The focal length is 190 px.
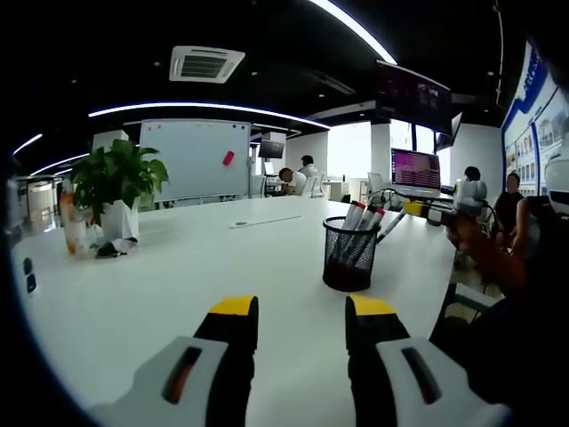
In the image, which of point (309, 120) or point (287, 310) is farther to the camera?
point (309, 120)

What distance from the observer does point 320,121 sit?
5.516m

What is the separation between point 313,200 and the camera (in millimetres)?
1219

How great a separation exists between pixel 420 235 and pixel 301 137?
6491 millimetres

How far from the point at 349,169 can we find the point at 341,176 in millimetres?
342

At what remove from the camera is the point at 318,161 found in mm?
5969

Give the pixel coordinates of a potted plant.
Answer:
[117,182]

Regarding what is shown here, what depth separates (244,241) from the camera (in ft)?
1.541

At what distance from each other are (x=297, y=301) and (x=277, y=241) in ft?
0.801

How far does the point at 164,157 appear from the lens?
103.7 cm

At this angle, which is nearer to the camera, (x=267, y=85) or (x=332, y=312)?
(x=332, y=312)

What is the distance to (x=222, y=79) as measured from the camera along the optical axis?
7.187 feet

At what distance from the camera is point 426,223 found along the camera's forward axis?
665 mm

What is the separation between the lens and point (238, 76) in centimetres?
263.6

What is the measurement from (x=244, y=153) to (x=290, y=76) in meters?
2.616

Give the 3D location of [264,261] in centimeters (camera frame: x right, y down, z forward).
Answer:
(-6.5, 9.1, 36.7)

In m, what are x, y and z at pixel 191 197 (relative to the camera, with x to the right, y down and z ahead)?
(-0.777, -0.132, 1.229)

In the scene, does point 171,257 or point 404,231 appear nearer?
point 171,257
